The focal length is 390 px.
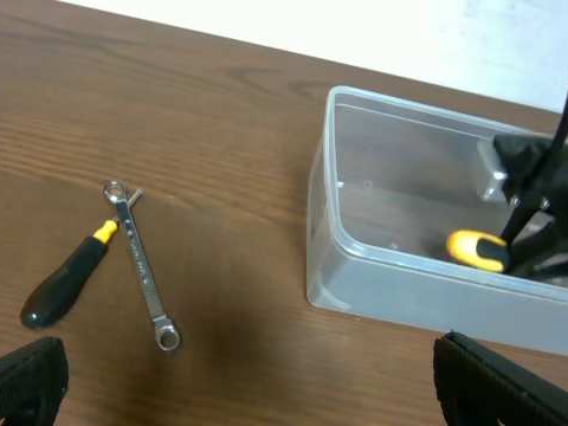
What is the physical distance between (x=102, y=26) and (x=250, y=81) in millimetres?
244

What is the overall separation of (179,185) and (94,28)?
346 mm

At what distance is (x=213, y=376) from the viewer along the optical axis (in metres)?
0.260

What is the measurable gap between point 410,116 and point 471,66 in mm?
325

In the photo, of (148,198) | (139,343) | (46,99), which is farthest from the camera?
(46,99)

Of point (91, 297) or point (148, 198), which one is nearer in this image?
point (91, 297)

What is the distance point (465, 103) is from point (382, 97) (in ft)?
1.057

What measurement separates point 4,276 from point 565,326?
1.346 ft

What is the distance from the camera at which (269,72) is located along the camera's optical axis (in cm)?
55.9

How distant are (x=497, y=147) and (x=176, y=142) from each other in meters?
0.302

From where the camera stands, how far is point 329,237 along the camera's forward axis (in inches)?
9.81

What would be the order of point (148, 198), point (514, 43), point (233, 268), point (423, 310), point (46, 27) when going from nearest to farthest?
point (423, 310), point (233, 268), point (148, 198), point (46, 27), point (514, 43)

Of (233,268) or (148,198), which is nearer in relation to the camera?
(233,268)

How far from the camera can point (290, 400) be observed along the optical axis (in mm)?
261

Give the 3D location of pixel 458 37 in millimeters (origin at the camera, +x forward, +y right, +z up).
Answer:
(571, 249, 253)

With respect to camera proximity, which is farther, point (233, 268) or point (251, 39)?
point (251, 39)

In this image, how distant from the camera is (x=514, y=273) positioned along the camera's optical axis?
1.033ft

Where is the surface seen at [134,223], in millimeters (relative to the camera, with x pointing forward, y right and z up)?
(331, -133, -9)

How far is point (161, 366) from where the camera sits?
0.256 m

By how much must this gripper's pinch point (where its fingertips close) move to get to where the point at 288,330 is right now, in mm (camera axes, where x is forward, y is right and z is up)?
(202, 11, -57)

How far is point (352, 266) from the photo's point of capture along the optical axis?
24.9 centimetres

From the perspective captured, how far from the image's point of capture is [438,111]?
359mm

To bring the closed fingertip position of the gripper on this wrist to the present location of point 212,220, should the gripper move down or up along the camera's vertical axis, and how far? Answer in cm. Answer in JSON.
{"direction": "up", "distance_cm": 2.7}

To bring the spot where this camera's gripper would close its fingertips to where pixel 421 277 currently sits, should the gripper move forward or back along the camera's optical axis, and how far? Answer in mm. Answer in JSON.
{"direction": "forward", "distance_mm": 152}

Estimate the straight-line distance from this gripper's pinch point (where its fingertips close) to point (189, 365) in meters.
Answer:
0.190

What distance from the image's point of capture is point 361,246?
24.0cm

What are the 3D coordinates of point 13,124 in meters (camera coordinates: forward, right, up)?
(0.379, -0.284, 0.093)
